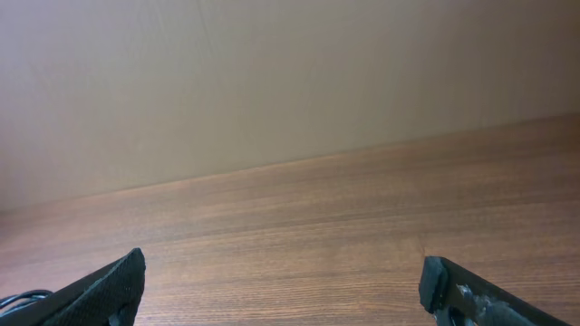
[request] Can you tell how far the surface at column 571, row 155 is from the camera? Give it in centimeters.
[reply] The depth is 42.5cm.
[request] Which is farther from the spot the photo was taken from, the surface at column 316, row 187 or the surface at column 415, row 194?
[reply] The surface at column 316, row 187 is more distant.
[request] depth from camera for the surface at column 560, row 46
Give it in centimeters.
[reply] Around 49.4cm.
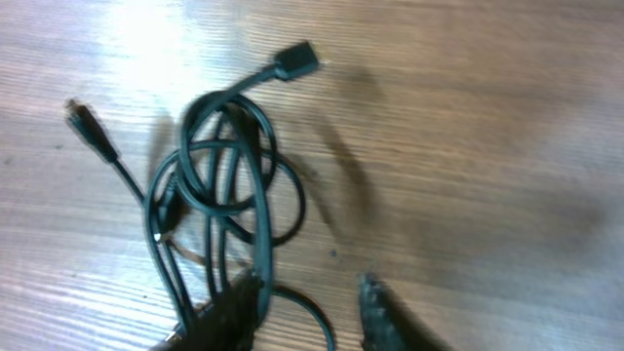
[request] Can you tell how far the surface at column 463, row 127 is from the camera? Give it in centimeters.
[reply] The depth is 20.2cm.
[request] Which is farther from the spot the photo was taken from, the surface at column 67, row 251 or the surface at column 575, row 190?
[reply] The surface at column 67, row 251 is more distant.
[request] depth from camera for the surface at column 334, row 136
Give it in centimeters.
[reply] Around 21.2cm.
